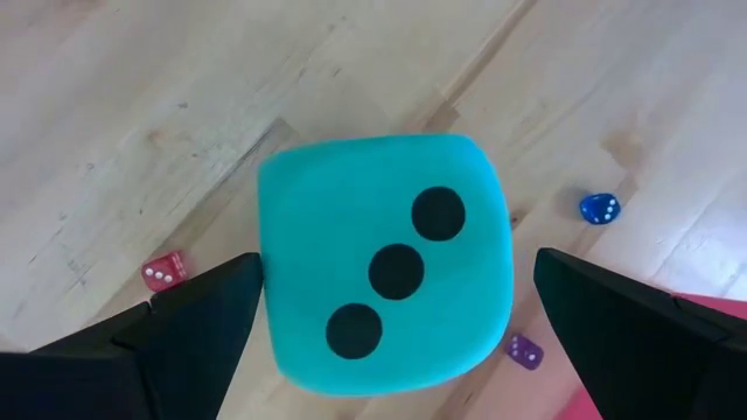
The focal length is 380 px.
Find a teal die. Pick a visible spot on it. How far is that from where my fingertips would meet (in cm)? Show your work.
Where the fingertips would meet: at (408, 274), depth ≈ 10.9 cm
Teal die: at (385, 274), depth ≈ 11.2 cm
Ahead = object depth - fingertip depth = 11.2 - 10.9 = 0.3 cm
Right of the fingertips ≈ -0.6 cm
Down from the fingertips ≈ 0.1 cm
Total distance = √(ahead² + right² + down²) = √(0.3² + (-0.6)² + 0.1²) = 0.7 cm
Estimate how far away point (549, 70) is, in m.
0.205
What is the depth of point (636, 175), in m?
0.219
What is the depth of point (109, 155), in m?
0.169
